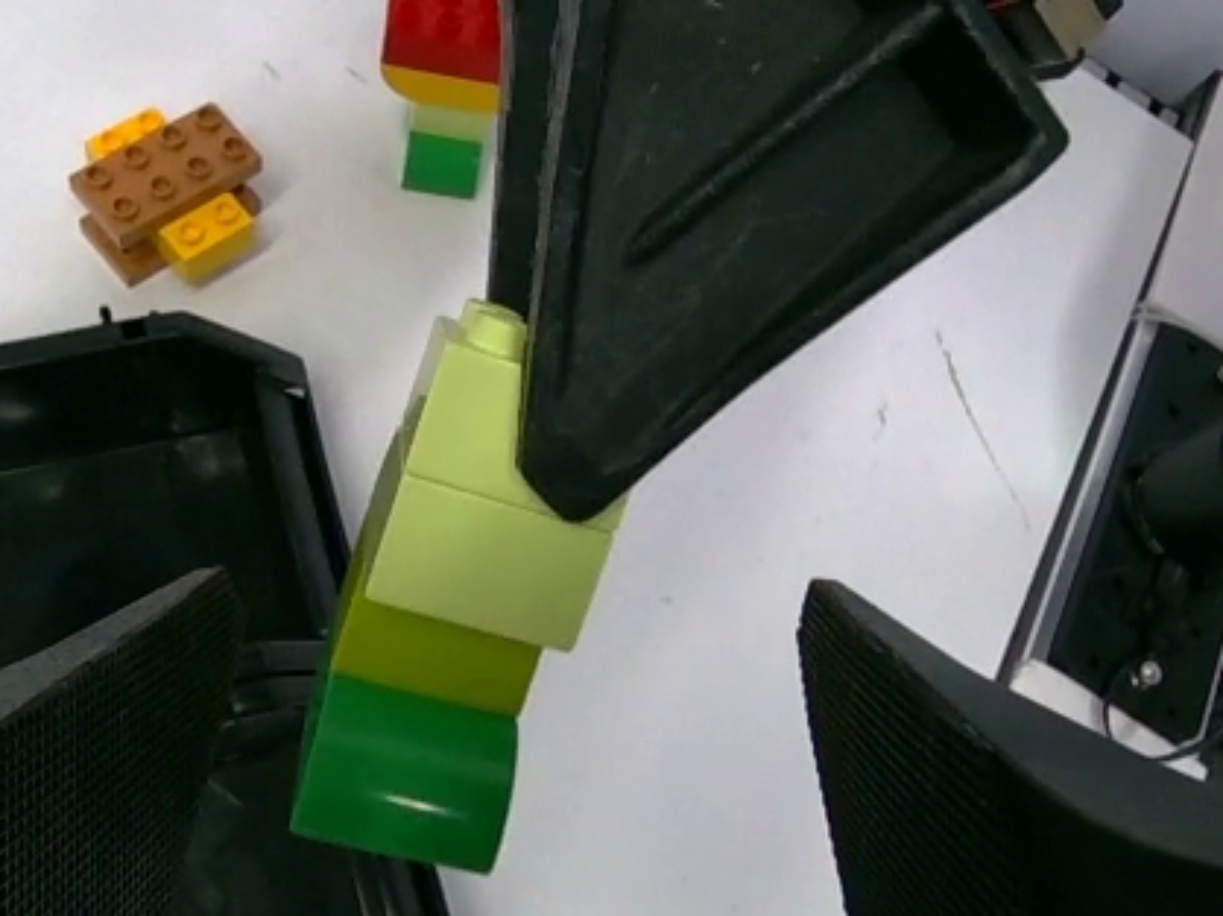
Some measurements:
If the arm carries something sideways from the orange-brown lego at (200, 156) to the green brick at (440, 165), which direction does it move across the picture, right or left?
1: left
2: right
2
After a left-right mirror of this image, would the orange-brown lego at (200, 156) sit in the right or left half?
1: left
2: right
2
